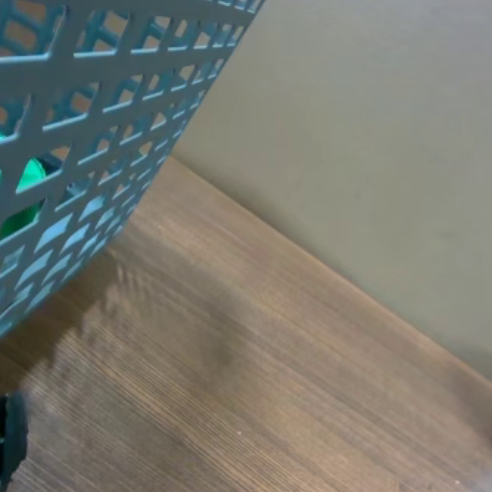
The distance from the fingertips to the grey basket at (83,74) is 106 millimeters.
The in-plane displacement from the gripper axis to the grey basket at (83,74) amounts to 50 millimeters left and 58 millimeters up.
